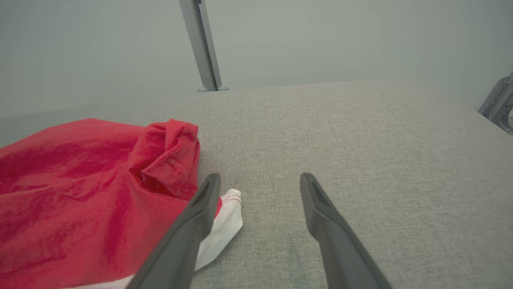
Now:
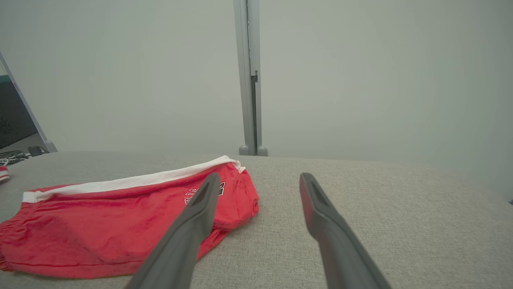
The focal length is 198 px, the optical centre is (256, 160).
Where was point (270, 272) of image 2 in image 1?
hidden
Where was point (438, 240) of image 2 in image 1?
[393, 146]
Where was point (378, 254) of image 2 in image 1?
[327, 167]
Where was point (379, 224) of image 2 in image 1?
[331, 138]
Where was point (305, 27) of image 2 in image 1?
out of view
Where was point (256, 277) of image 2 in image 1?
hidden
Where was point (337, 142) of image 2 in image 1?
[302, 70]
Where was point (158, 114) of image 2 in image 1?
[93, 61]
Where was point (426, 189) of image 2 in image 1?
[386, 99]
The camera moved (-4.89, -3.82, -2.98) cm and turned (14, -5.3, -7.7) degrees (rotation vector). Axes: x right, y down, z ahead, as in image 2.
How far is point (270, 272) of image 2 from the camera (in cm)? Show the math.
Same point in image 1: hidden, so can't triangulate
Depth by eye ≈ 19.7 cm
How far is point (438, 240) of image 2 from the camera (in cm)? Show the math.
Same point in image 1: (393, 146)
Lens distortion: too large to triangulate
Depth by eye ≈ 22.5 cm
